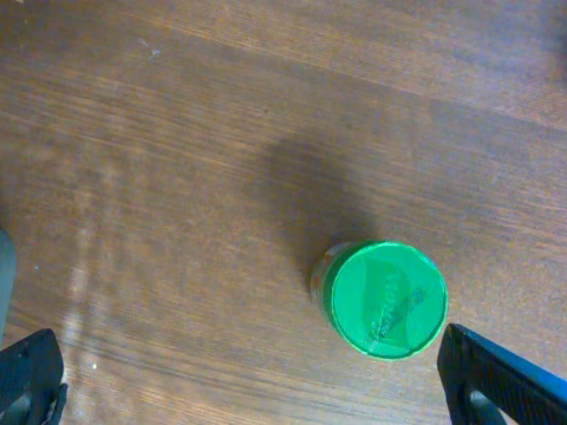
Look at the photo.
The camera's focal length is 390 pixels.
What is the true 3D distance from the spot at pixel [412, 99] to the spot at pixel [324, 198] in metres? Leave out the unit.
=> 0.110
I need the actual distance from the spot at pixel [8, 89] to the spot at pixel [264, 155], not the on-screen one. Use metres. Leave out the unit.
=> 0.220
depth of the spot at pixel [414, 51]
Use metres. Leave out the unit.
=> 0.326
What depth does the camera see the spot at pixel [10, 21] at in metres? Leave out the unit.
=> 0.305
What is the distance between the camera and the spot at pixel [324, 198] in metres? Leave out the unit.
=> 0.310
